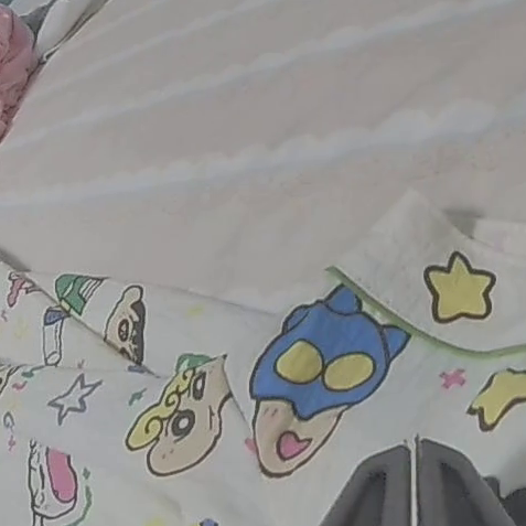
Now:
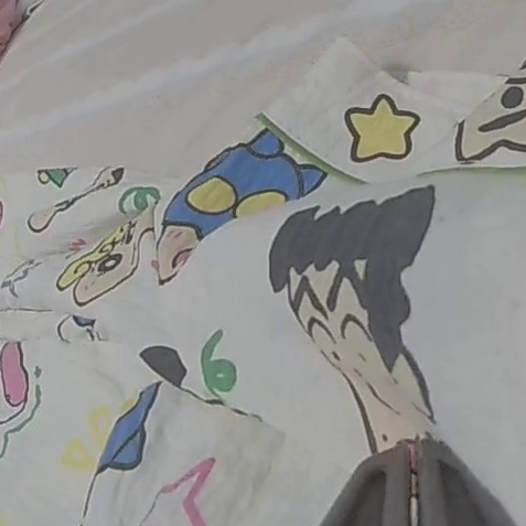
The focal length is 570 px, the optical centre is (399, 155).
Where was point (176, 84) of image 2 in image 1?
[206, 182]
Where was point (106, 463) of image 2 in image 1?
out of view
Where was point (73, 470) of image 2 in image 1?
out of view
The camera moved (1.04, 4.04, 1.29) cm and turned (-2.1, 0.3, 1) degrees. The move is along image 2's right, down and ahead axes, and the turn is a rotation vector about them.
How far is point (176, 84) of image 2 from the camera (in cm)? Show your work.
Match in image 1: (206, 182)
Lens distortion: too large to triangulate
Depth ≈ 27.0 cm
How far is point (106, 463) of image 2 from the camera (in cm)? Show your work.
Match in image 1: out of view, so can't triangulate
Depth ≈ 11.8 cm
